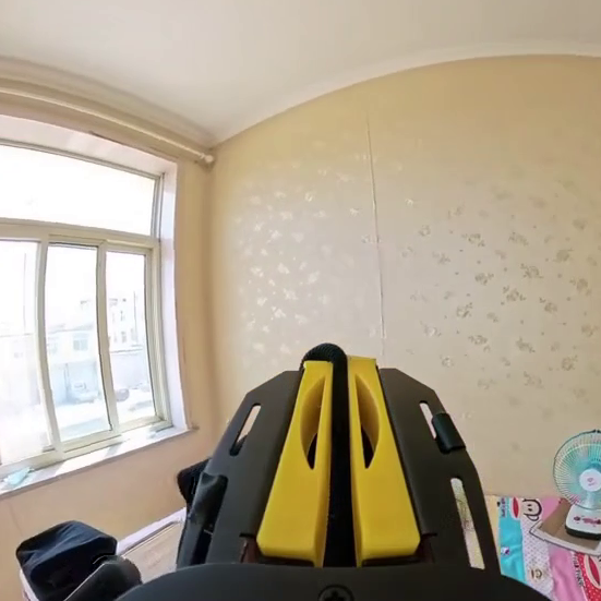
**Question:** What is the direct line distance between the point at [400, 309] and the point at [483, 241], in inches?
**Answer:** About 20.6 inches

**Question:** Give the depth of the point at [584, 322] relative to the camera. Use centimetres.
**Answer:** About 95.4 centimetres

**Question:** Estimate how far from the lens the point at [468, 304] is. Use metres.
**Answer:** About 1.289 metres

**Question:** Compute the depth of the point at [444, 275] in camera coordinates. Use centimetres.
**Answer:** About 136.8 centimetres

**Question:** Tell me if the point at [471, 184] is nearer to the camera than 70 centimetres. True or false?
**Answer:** False

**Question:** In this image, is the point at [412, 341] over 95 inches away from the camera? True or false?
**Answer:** False

